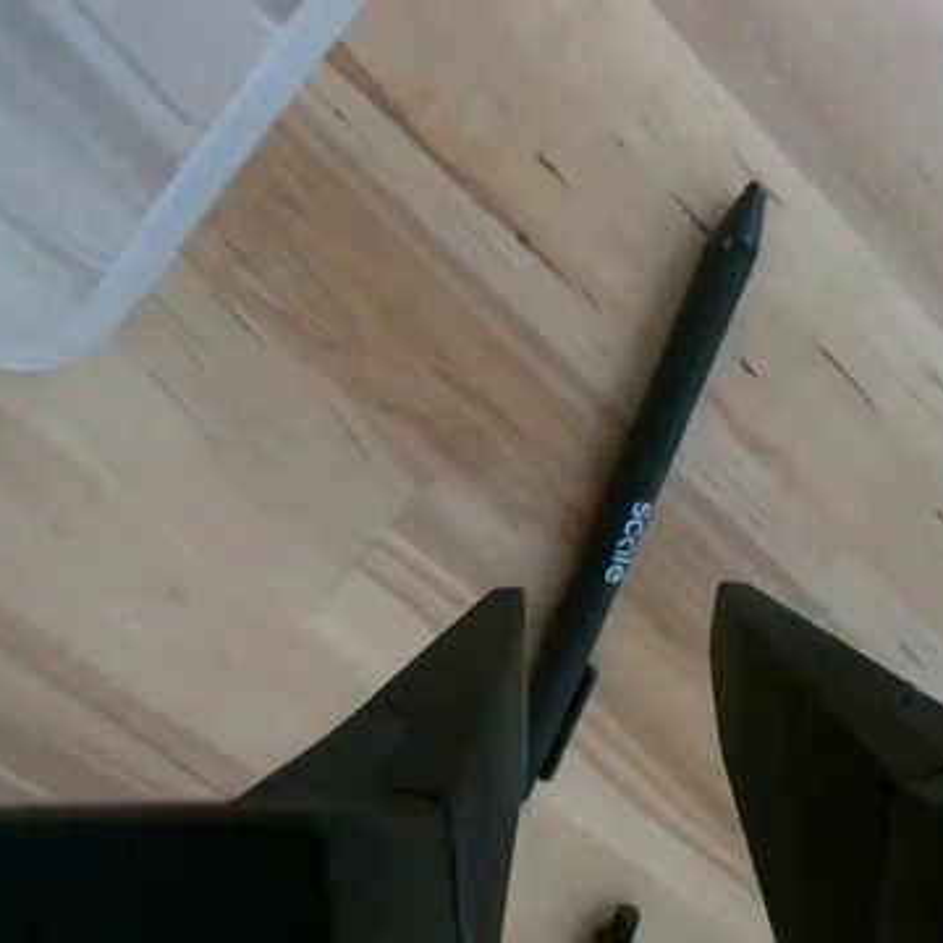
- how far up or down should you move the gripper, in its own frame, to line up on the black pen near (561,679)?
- The gripper should go 5.0cm down.
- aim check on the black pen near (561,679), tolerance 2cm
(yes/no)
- No
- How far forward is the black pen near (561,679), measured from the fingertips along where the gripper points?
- Something like 6.0cm.
